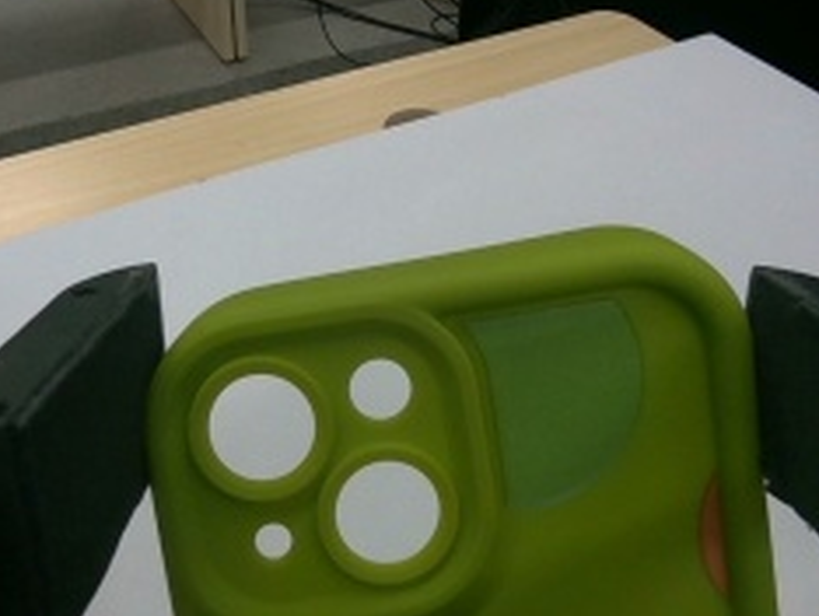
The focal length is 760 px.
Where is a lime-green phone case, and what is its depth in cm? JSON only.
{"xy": [456, 488], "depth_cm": 8.8}
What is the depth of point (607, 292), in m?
0.085
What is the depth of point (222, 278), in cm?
35.4
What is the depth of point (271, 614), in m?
0.090
